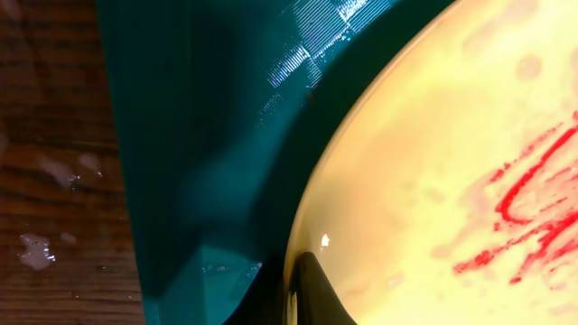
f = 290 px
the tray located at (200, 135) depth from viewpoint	8.2 cm
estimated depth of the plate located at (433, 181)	9.5 cm
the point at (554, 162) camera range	9.7 cm
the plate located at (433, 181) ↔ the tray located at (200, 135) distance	7.4 cm
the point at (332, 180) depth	8.9 cm
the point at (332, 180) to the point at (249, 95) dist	3.5 cm
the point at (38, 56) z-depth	7.1 cm
